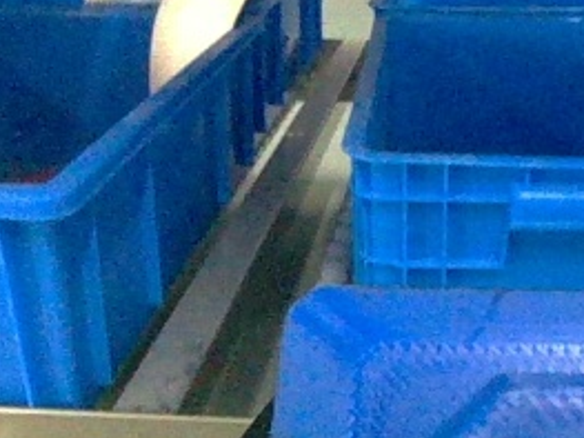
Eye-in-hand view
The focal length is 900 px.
Query: Depth of the spot at (3,427) from the viewer, in cm?
Result: 59.7
Query: For this image, is the camera closer to the spot at (185,185) or not, when compared with the spot at (309,85)?
Result: Yep
Query: Say which is more distant from the camera: the spot at (300,354) or the spot at (176,105).
Result: spot at (176,105)
Query: Guess how far the spot at (74,274) is from the lens. Answer in cm.
Result: 57.4
